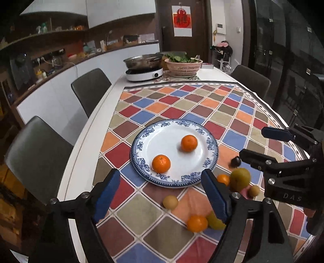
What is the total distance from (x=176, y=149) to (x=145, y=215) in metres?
0.18

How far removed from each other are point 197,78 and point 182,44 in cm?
171.4

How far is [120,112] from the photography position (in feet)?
1.53

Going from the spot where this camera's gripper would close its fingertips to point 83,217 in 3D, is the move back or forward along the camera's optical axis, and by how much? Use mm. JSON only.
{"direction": "back", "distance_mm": 78}

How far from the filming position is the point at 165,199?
20.8 cm

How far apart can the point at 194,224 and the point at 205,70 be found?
1.01m

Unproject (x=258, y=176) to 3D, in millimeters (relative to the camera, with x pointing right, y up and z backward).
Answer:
(241, -96, -223)

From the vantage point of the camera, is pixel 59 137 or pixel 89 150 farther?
pixel 59 137

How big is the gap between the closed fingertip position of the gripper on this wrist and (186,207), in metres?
0.14

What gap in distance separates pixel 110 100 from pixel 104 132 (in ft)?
0.81

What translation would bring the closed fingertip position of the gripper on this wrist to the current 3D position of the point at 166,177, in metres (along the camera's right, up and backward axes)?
(0.013, -0.048, -0.118)

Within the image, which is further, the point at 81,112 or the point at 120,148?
the point at 81,112

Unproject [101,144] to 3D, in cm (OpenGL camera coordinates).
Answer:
(-18.1, -2.1, -34.8)

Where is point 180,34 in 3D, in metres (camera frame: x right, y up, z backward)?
(0.353, 1.844, -1.643)

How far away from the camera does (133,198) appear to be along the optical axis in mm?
230

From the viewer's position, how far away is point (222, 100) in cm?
48.0

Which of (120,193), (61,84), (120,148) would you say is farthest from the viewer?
(61,84)

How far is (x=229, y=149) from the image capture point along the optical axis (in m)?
0.29

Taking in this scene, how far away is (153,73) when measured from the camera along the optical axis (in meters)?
0.66

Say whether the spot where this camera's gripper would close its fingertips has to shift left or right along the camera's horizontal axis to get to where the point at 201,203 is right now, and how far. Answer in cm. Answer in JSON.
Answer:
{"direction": "right", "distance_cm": 7.9}

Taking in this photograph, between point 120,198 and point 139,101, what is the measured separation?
15.82 inches

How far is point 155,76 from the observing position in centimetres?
67.4

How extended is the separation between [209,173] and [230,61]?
234.0cm

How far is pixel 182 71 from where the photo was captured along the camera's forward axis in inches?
26.22

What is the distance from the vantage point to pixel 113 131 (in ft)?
1.28

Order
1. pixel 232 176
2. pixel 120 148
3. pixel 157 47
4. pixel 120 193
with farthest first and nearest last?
pixel 157 47, pixel 120 148, pixel 120 193, pixel 232 176

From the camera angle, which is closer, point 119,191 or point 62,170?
point 119,191
